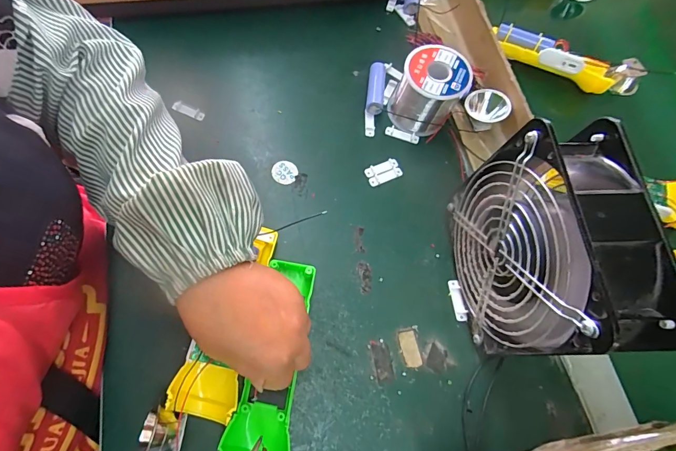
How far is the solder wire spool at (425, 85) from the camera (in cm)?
39.2
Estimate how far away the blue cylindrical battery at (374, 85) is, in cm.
41.5
